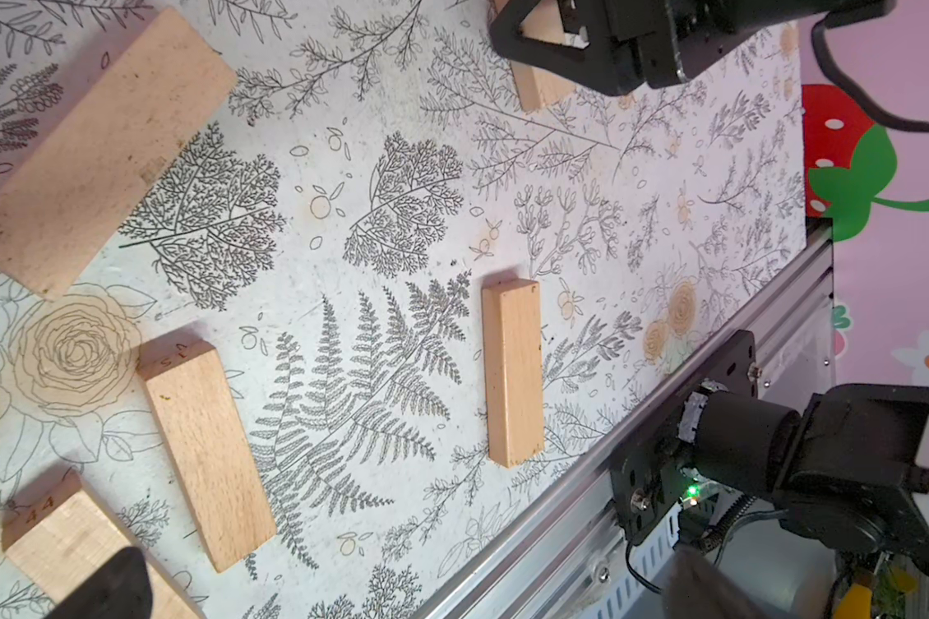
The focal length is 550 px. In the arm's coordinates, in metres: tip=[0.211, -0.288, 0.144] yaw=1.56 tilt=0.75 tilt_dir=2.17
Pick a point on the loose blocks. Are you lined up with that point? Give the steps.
Loose blocks: pixel (209, 454)
Spot straight below the gripper: (202, 394)
Error right in the picture ~ 0.002 m
Error up in the picture ~ -0.020 m
Picture right, in the arm's axes = (cos(yaw), sin(yaw)) = (cos(1.56), sin(1.56)) = (0.011, 1.000)
Picture up, in the arm's axes = (-sin(yaw), cos(yaw)) = (-1.000, 0.011)
Move = error right * picture right + error up * picture up = 0.002 * (0.011, 1.000) + (-0.020) * (-1.000, 0.011) = (0.020, 0.002) m
Goal = tip + move = (0.211, -0.288) + (0.020, 0.002) = (0.231, -0.286) m
Distance to move = sqrt(0.020**2 + 0.002**2) = 0.02010 m
Lined up (within 0.02 m)? 0.02010 >= 0.02, so no
